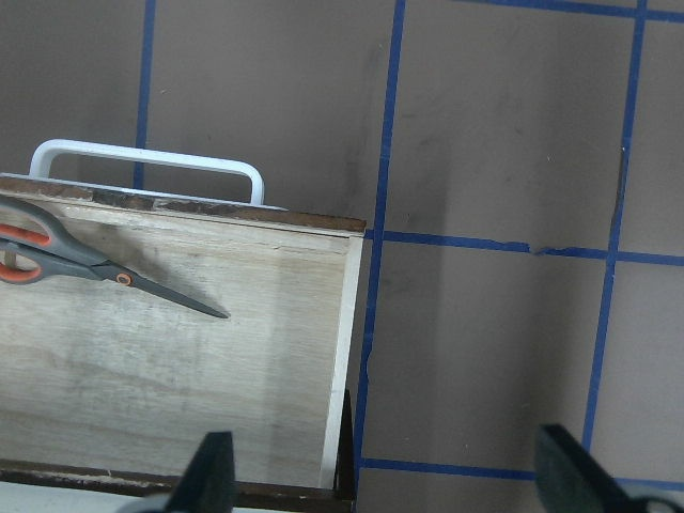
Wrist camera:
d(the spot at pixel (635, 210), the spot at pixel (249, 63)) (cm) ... 41.1
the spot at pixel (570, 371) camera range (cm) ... 50.6
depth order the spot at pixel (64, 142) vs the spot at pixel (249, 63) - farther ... spot at pixel (249, 63)
